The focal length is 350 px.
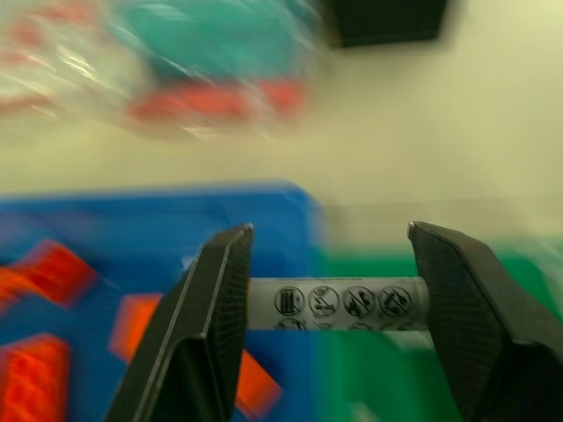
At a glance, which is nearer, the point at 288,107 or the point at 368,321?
the point at 368,321

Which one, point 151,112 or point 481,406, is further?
point 151,112

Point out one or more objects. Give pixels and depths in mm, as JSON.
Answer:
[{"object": "battery", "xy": [339, 301], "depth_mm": 89}]

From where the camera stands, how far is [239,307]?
82mm

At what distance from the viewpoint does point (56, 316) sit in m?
0.23

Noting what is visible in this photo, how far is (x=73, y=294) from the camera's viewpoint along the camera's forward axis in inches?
9.15

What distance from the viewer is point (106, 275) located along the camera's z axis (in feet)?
0.78

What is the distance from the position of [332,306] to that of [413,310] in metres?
0.02

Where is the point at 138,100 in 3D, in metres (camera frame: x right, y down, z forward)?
(-0.118, -0.094, 0.296)

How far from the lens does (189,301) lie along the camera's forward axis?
0.211 feet

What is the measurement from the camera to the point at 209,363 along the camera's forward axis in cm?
6.0

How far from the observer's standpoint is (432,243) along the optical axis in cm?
8.7

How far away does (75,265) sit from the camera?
0.24 meters

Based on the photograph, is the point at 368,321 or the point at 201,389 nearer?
the point at 201,389

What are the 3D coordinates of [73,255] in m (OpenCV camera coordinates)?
(-0.141, 0.031, 0.240)

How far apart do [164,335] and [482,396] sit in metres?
0.06

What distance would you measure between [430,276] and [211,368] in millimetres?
58
